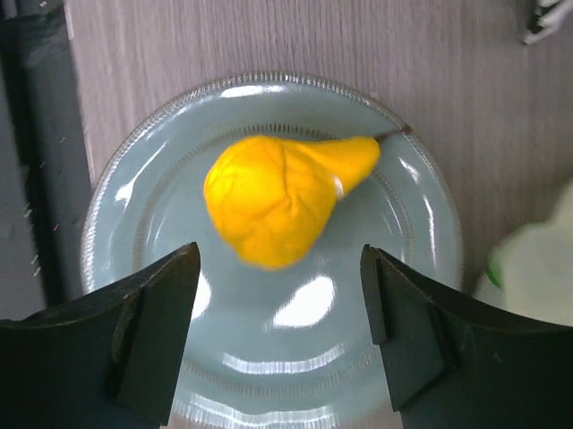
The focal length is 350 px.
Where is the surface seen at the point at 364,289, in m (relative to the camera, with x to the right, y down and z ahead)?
(0.035, 0.034, 0.160)

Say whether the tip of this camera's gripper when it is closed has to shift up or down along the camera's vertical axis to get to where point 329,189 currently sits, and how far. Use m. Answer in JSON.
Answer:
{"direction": "up", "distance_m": 0.029}

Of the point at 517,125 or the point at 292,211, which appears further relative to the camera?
the point at 517,125

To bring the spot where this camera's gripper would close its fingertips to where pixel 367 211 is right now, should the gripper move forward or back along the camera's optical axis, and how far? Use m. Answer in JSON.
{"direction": "forward", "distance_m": 0.060}

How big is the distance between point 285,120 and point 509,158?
0.463 ft

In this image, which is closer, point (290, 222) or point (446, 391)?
point (446, 391)

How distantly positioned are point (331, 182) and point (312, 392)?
5.70 inches

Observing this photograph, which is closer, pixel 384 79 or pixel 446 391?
pixel 446 391

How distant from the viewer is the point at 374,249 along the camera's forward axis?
14.5 cm

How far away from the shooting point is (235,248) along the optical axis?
0.161 metres

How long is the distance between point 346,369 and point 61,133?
9.24 inches

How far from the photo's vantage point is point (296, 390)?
226mm

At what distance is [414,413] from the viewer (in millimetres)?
95

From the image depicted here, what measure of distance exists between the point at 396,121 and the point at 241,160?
0.095 m

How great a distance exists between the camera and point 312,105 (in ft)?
0.637

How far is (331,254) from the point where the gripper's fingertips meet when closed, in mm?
73

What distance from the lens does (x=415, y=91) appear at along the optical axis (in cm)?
20.7

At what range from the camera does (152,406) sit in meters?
0.100

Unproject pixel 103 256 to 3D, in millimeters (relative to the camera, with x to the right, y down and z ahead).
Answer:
(-107, 25, 202)

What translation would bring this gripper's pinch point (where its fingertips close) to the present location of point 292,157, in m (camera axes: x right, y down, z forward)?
(0.005, -0.043, 0.005)

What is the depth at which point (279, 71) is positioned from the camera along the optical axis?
19.4 cm

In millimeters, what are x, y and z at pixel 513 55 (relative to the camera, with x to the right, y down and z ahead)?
(133, -94, 205)

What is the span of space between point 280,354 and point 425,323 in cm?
15.6

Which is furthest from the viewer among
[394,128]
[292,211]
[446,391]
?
[394,128]

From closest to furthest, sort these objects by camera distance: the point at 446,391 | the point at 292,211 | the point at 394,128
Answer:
the point at 446,391, the point at 292,211, the point at 394,128

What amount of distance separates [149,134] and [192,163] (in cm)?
2.7

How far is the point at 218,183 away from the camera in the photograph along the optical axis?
15.5cm
